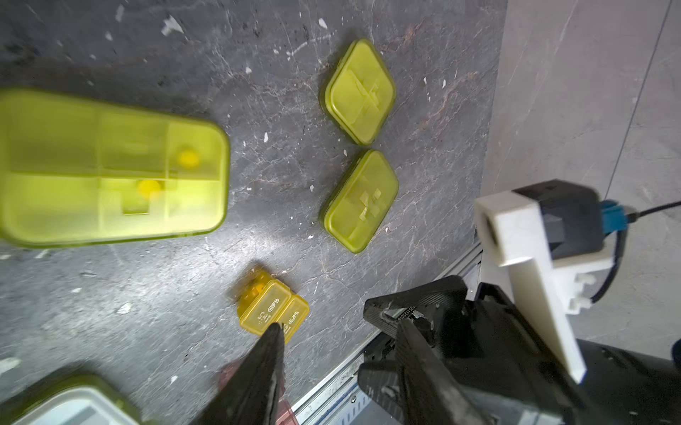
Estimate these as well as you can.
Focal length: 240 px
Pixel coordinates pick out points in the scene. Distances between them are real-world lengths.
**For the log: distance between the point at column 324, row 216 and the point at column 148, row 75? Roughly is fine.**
157 millimetres

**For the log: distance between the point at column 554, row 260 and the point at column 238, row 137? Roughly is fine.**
200 millimetres

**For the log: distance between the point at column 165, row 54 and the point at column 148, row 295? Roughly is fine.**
145 millimetres

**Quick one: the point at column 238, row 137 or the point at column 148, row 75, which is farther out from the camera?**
The point at column 238, row 137

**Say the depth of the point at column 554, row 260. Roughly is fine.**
113 millimetres

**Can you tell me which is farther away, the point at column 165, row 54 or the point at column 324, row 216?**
The point at column 324, row 216

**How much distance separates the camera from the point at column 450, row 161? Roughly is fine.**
391 millimetres

